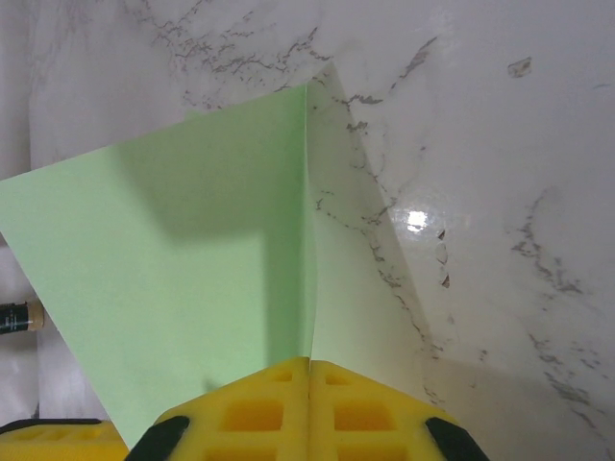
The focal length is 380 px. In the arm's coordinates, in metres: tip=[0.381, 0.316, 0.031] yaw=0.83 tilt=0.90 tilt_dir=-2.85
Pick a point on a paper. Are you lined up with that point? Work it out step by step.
Paper: at (167, 245)
Spot straight below the gripper: (352, 363)
Gap right in the image: about -0.053 m
Gap up in the image: about 0.031 m
Image right, in the arm's axes = (cos(yaw), sin(yaw)) = (cos(0.83), sin(0.83)) = (0.675, 0.738)
Image up, in the arm's axes = (-sin(yaw), cos(yaw)) = (-0.738, 0.675)
Move = gap right * image right + gap up * image up = -0.053 * (0.675, 0.738) + 0.031 * (-0.738, 0.675) = (-0.059, -0.018) m
Target = tip + move = (0.381, 0.316) + (-0.059, -0.018) = (0.322, 0.298) m
Distance to move = sqrt((-0.059)^2 + (-0.018)^2) = 0.062 m
Lined up (within 0.02 m)? 0.062 >= 0.02, so no
